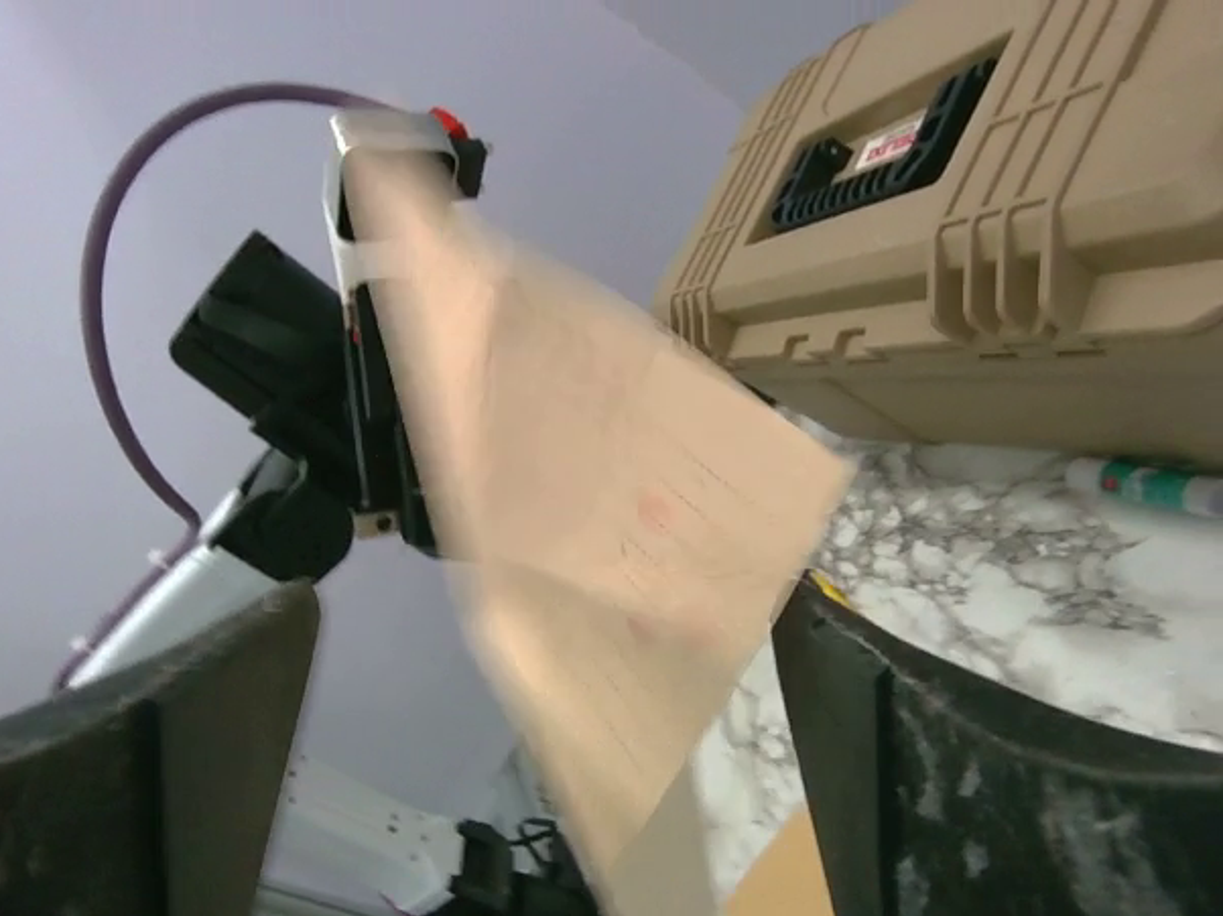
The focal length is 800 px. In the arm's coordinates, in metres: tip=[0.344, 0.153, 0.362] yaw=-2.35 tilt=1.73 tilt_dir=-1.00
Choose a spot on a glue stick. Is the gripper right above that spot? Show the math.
Glue stick: at (1134, 482)
Where the gripper would land: (1015, 844)
Error right in the picture ≈ 0.070 m
Error up in the picture ≈ 0.236 m
Picture right, in the arm's axes = (cos(yaw), sin(yaw)) = (cos(-2.35), sin(-2.35)) = (-0.703, -0.711)
Picture up, in the arm's axes = (-sin(yaw), cos(yaw)) = (0.711, -0.703)
Move = error right × picture right + error up × picture up = 0.070 × (-0.703, -0.711) + 0.236 × (0.711, -0.703) = (0.119, -0.216) m
Target = tip + move = (0.344, 0.153) + (0.119, -0.216) = (0.463, -0.063) m
Length of the move = √(0.119² + (-0.216)²) = 0.247 m
Lined up (within 0.02 m)? 0.247 ≥ 0.02, so no
